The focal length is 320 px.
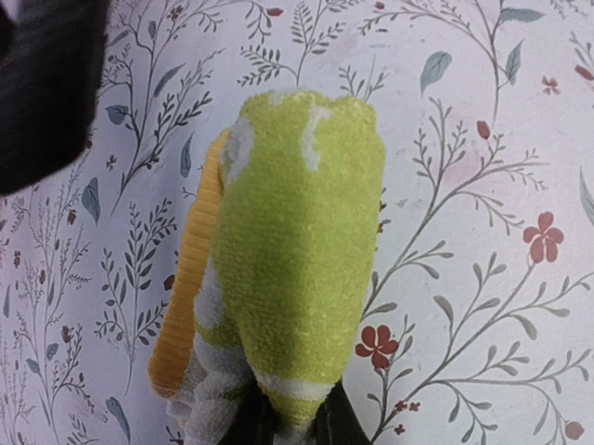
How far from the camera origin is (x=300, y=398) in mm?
69

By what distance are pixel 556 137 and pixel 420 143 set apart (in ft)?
0.198

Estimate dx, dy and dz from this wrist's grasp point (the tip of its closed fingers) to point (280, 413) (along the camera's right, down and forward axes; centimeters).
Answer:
(-0.4, -0.5, -2.8)

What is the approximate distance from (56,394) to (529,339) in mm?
269

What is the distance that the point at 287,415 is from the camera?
6.5cm

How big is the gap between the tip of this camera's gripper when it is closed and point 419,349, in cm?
4.4

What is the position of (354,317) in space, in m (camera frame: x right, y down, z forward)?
(0.015, 0.025, 0.076)

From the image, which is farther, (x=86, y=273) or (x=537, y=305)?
(x=86, y=273)

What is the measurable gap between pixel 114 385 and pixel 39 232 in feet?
0.457

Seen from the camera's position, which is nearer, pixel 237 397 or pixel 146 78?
pixel 237 397

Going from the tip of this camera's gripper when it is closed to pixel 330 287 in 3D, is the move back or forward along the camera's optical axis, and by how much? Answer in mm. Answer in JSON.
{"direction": "back", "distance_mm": 23}

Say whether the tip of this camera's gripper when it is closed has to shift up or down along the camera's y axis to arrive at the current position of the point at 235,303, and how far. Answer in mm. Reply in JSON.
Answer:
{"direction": "up", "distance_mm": 32}

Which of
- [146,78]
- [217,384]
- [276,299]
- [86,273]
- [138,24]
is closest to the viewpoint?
[276,299]

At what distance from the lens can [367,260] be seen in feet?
0.266

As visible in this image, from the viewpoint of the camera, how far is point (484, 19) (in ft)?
0.379

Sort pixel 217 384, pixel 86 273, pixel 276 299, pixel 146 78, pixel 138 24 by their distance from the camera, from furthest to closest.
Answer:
pixel 138 24 → pixel 146 78 → pixel 86 273 → pixel 217 384 → pixel 276 299

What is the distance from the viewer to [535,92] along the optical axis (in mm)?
101

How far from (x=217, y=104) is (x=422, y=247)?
11.9 cm

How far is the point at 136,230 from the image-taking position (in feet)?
0.497

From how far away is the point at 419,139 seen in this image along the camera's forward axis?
11.5 cm

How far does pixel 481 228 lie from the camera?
0.328ft

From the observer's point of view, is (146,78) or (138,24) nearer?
(146,78)

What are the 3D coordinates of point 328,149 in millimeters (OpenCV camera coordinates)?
(8, -16, 73)

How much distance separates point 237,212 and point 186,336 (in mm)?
60

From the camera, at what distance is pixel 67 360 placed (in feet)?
0.502

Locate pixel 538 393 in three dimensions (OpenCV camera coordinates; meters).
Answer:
(0.088, 0.063, 0.078)

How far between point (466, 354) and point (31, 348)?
0.279m
